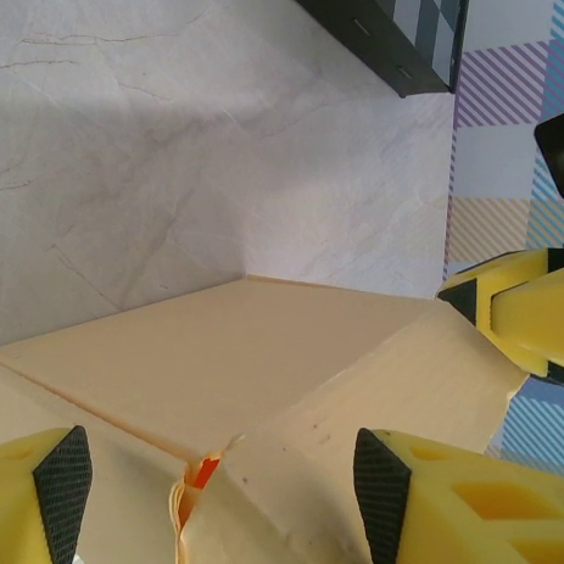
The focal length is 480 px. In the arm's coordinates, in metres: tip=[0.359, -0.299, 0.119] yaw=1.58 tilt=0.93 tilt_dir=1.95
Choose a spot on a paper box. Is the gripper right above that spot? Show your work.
Paper box: at (236, 381)
Going straight down, the gripper lands at: (214, 451)
Gap right in the picture ~ 0.027 m
Gap up in the picture ~ 0.003 m
Picture right, in the arm's axes = (cos(yaw), sin(yaw)) = (cos(1.58), sin(1.58)) = (-0.009, 1.000)
Picture up, in the arm's axes = (-sin(yaw), cos(yaw)) = (-1.000, -0.009)
Move = gap right * picture right + gap up * picture up = 0.027 * (-0.009, 1.000) + 0.003 * (-1.000, -0.009) = (-0.003, 0.027) m
Target = tip + move = (0.359, -0.299) + (-0.003, 0.027) = (0.356, -0.272) m
Length of the move = sqrt((-0.003)**2 + 0.027**2) = 0.027 m
Lined up (within 0.02 m)? 0.027 >= 0.02, so no
